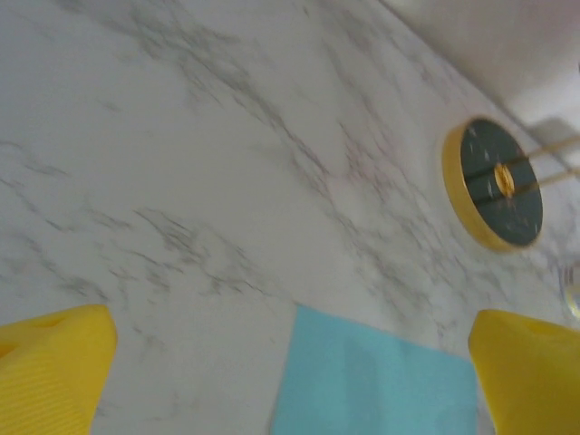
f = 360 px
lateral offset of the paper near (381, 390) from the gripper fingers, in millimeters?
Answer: Best guess: 66 mm right.
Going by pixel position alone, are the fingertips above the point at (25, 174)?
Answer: No.
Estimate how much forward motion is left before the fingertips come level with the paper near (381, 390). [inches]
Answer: Around 3.8 in to go.
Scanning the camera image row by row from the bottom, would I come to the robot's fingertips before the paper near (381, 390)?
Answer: No.
